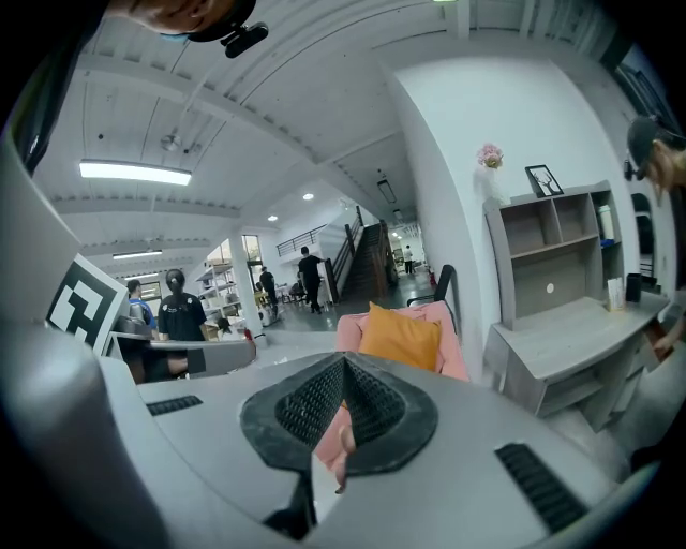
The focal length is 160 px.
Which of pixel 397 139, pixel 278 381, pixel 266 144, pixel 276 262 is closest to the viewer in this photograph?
pixel 278 381

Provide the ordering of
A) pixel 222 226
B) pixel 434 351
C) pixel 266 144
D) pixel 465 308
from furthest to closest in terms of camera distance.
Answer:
pixel 222 226 → pixel 266 144 → pixel 465 308 → pixel 434 351

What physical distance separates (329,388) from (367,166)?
10.362 feet

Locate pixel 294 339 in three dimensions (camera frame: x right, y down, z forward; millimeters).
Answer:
(-929, 1182, 2745)

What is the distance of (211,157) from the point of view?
137.3 centimetres

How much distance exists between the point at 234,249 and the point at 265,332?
188.2 centimetres

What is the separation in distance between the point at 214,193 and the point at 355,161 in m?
2.37

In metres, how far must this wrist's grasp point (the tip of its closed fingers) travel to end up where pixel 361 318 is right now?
0.88

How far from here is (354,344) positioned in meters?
0.84

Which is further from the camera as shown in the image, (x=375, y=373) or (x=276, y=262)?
(x=276, y=262)

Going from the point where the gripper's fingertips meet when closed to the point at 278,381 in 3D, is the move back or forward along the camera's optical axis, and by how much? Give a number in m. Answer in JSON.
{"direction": "back", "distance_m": 0.038}

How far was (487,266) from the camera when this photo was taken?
25.21 inches

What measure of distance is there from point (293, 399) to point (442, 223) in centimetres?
161.6

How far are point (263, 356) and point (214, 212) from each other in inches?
109.33

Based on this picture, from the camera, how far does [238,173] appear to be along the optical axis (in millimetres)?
1867

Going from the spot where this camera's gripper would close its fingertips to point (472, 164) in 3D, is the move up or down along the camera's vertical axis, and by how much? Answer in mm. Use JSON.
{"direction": "up", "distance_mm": 602}

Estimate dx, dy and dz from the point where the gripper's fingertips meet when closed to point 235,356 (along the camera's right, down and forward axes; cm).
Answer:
(-9.3, 2.2, 1.5)

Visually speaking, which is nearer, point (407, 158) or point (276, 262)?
point (407, 158)

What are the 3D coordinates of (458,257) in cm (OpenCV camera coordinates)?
(79.5, -11.4, 101.4)

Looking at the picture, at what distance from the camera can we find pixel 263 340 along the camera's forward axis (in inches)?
114.72

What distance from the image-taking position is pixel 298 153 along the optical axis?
1.71 m

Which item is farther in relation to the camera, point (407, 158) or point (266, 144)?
point (407, 158)

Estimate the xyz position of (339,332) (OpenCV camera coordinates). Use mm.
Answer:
(-37, 341, 907)

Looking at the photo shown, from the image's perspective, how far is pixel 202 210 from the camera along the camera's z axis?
2192 millimetres

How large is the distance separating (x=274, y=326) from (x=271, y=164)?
9.971 ft

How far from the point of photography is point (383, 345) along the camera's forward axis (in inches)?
25.90

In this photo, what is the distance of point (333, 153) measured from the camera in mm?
1919
